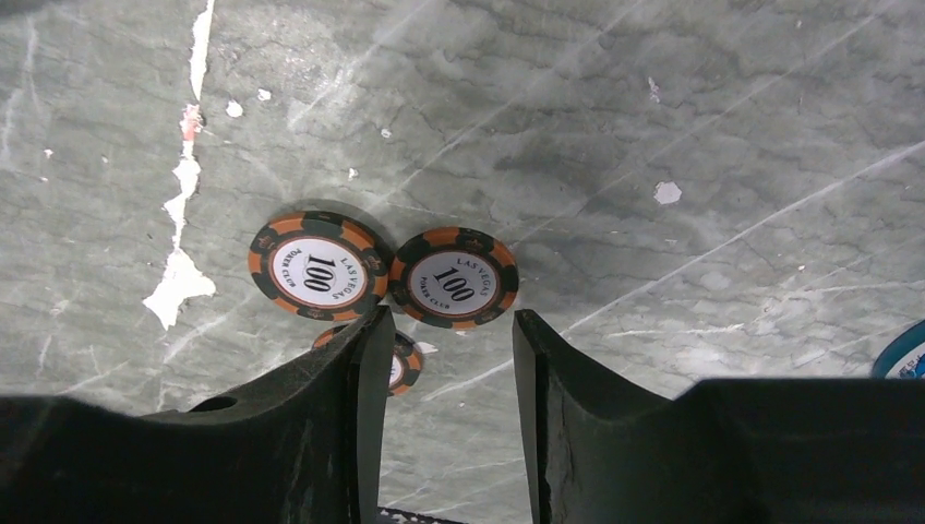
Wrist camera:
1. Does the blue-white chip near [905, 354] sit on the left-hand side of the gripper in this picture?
No
